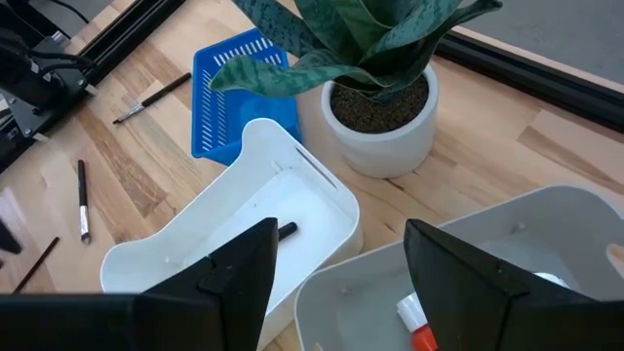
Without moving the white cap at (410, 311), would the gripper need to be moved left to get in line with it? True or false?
false
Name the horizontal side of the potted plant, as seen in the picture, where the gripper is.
left
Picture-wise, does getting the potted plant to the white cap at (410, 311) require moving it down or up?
down
